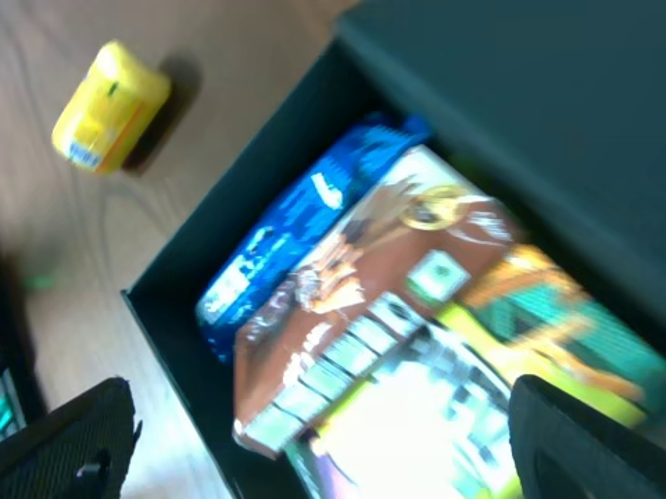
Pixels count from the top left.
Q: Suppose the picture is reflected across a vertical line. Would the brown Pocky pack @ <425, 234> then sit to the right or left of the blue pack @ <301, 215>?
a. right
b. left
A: b.
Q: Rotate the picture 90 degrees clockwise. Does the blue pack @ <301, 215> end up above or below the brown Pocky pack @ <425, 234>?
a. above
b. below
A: a.
